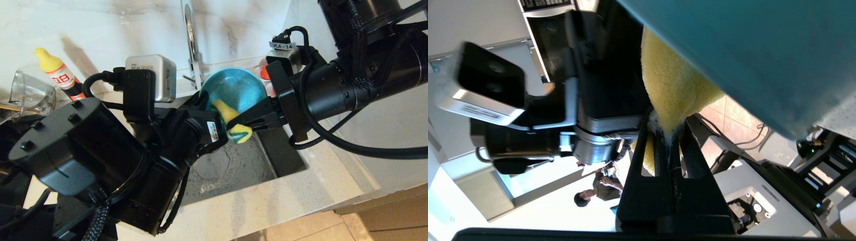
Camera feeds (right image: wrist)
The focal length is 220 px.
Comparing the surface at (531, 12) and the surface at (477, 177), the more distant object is the surface at (477, 177).
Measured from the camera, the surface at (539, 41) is 1.34m away.
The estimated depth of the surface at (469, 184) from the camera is 3.14m.
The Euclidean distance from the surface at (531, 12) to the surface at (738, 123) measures 1.53m.
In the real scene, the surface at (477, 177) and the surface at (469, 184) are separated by 0.15m, point to point.
